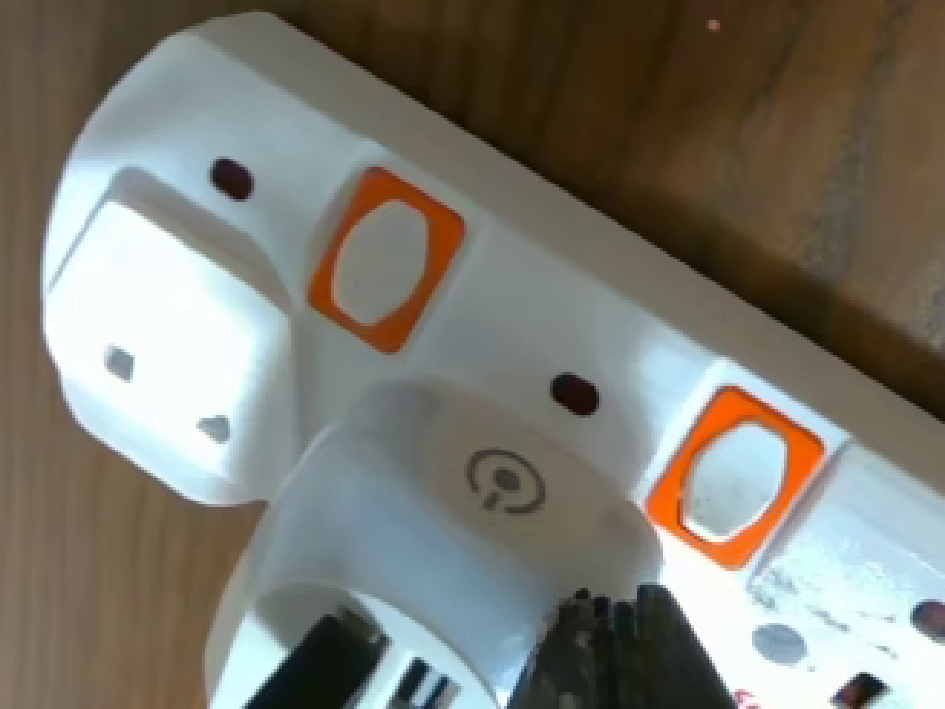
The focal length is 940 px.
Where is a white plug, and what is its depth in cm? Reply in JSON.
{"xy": [165, 324], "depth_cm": 13.8}
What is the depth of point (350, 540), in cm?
10.4
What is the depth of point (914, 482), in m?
0.119
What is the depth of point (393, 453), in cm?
10.6
